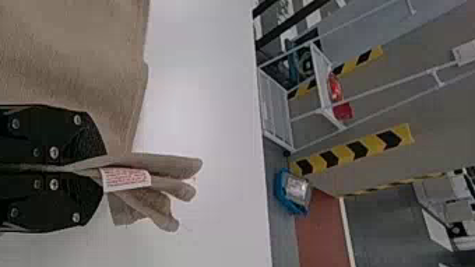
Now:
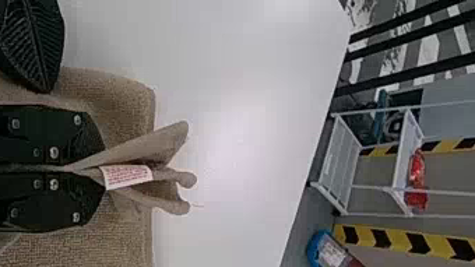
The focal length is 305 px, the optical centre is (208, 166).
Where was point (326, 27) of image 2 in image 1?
out of view
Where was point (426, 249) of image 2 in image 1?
[365, 151]
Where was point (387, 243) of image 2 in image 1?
[335, 160]
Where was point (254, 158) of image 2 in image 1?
[212, 37]
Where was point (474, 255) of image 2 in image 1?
[398, 139]
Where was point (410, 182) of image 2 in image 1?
[333, 100]
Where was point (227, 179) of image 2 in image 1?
[199, 51]
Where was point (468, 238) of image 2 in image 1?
[390, 127]
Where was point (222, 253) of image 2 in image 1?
[216, 103]
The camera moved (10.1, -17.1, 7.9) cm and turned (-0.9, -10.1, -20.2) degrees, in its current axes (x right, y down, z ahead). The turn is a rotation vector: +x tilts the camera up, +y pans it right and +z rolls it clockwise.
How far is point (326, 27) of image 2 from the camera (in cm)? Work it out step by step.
In image 1: out of view, so can't triangulate
Depth by eye ≈ 50.6 cm
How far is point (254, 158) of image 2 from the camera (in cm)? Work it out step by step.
In image 1: (212, 37)
Lens distortion: small
Corrected for the turn = (212, 37) rotated by (0.9, 10.1, 20.2) degrees = (313, 47)
Parallax in y = 47 - 158 = -111 px
Pixels from centre = 47 - 166 = -119 px
Depth = (focal length * move down - pixels from centre * move ahead) / parallax = (305 * (-17.1) - (-119) * 7.9) / (-111) = (-5215.5 - (-940.1)) / (-111) = -4275.4 / (-111) = 38.5 cm
